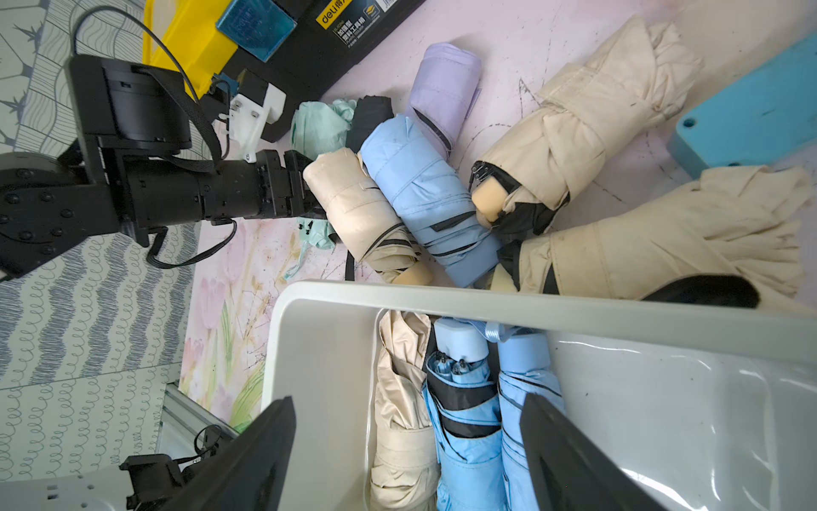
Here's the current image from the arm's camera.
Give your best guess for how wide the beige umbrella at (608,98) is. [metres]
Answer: ~0.071 m
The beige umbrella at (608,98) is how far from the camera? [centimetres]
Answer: ~19.1 cm
